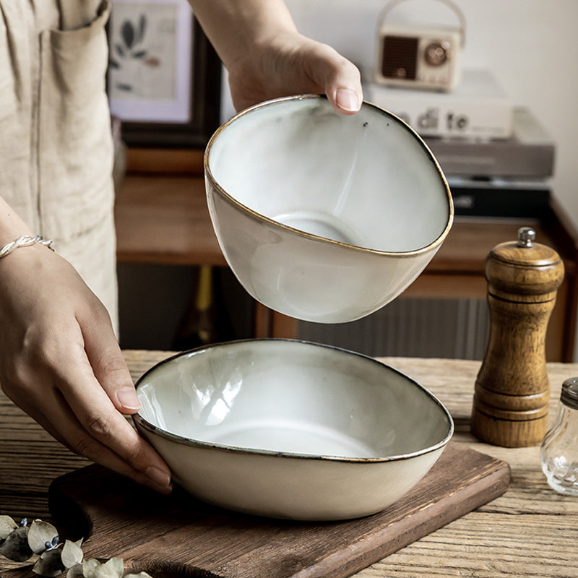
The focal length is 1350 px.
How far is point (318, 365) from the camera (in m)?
1.01
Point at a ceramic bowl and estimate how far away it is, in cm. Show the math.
Position in the image: (290, 428)
Edge pixels: (141, 411), (444, 446)
Size in the image = sqrt((444 - 141)^2 + (446 - 411)^2) = 305 px
Actual size: about 21.9 cm
Depth = focal length * actual size / size in the image = 1350 * 21.9 / 305 = 96.9 cm
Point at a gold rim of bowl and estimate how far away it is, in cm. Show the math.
Position in the image: (313, 235)
Edge pixels: (205, 151), (452, 212)
Size in the image = sqrt((452 - 205)^2 + (212 - 151)^2) = 254 px
Actual size: about 16.3 cm
Depth = focal length * actual size / size in the image = 1350 * 16.3 / 254 = 86.6 cm
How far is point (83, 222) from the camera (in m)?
1.31
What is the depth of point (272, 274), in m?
0.86
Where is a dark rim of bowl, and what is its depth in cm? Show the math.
Position in the image: (288, 454)
Edge pixels: (136, 389), (453, 424)
Size in the image = sqrt((453 - 136)^2 + (424 - 389)^2) = 319 px
Actual size: about 20.4 cm
Depth = focal length * actual size / size in the image = 1350 * 20.4 / 319 = 86.3 cm
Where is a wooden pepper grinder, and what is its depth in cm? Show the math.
Position in the image: (517, 344)
Edge pixels: (506, 446), (528, 227)
Size in the image = sqrt((528 - 506)^2 + (446 - 227)^2) = 220 px
Actual size: about 16.3 cm
Depth = focal length * actual size / size in the image = 1350 * 16.3 / 220 = 100.0 cm
